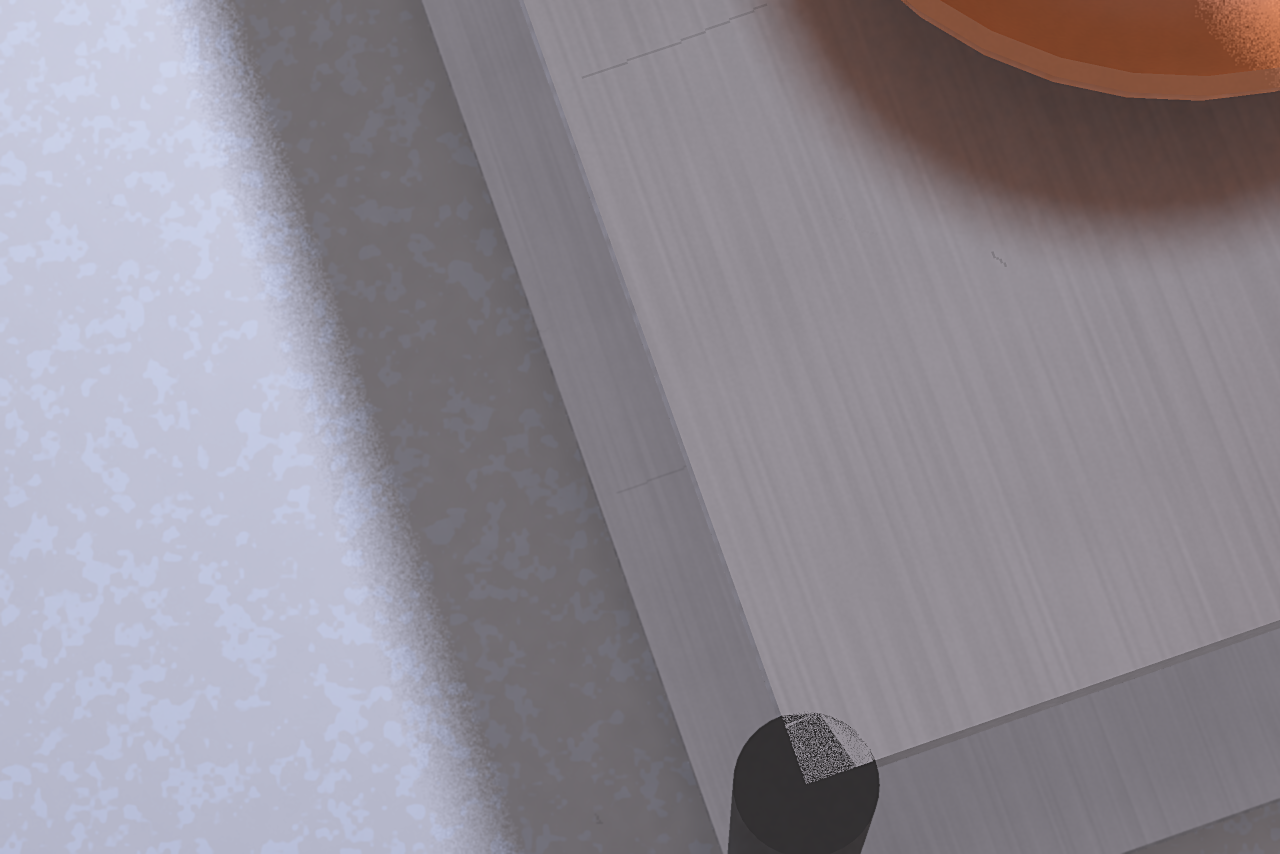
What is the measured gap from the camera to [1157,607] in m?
0.53

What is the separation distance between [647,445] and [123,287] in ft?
0.43

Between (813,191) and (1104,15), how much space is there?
5.2 cm

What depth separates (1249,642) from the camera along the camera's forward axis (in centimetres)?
81.1

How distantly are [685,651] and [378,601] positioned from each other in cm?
7.2

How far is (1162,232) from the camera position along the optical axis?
549mm

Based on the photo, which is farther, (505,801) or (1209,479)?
(505,801)

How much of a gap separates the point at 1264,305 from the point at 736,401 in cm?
8.1

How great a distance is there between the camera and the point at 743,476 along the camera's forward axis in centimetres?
54.0

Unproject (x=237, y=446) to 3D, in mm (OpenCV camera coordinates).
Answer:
(-93, 5, 835)

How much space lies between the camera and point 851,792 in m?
0.53

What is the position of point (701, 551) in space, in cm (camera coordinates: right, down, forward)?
(1.4, 2.8, 81.8)

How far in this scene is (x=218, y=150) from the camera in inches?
33.59

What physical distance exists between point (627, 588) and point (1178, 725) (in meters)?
0.13

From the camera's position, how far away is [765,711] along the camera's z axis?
80.9 cm

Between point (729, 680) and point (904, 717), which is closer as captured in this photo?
point (904, 717)

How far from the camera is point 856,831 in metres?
0.53

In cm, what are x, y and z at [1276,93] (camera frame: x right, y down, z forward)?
(9.8, -5.1, 55.4)

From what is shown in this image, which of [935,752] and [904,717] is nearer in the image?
[904,717]

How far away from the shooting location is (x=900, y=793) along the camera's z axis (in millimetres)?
804

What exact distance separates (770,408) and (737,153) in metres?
0.04
